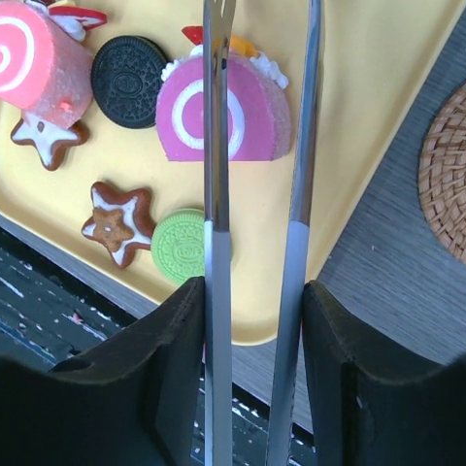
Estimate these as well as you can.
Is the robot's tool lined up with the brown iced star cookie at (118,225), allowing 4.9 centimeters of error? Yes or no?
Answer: No
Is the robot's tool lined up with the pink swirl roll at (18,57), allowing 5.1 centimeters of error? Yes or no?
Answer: No
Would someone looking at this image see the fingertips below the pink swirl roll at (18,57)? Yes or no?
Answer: Yes.
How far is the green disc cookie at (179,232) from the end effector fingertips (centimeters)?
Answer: approx 9.2 centimeters
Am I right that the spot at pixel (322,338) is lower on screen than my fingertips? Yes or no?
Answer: Yes.
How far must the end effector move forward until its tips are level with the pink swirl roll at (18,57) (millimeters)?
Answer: It's 109 millimeters.
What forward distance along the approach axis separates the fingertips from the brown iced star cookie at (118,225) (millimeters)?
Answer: 74 millimeters in the pointing direction.
